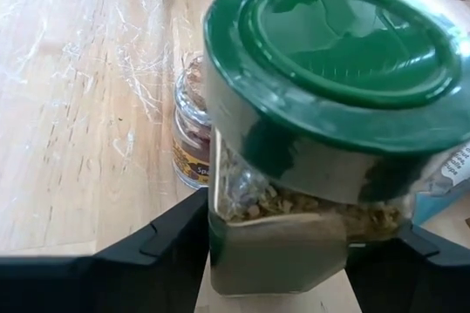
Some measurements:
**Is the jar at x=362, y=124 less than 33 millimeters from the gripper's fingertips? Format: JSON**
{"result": false}

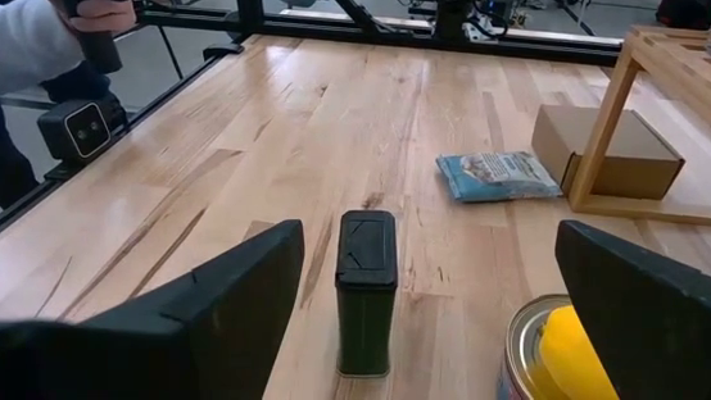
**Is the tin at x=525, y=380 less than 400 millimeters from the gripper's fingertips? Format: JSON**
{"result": true}

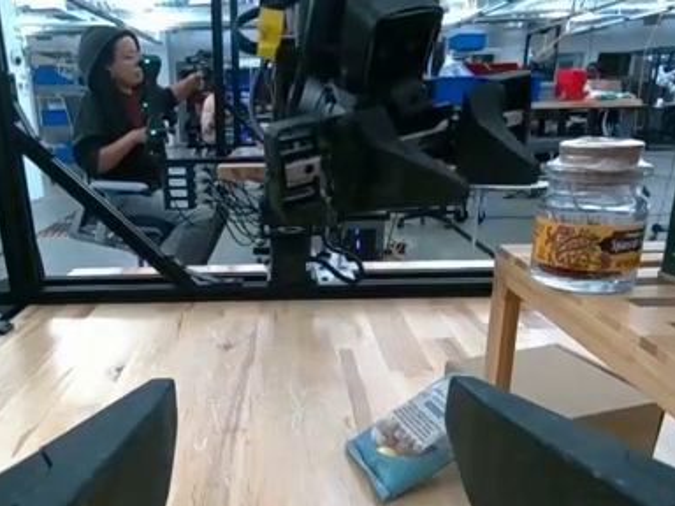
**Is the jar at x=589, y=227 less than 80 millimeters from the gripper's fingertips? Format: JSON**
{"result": false}

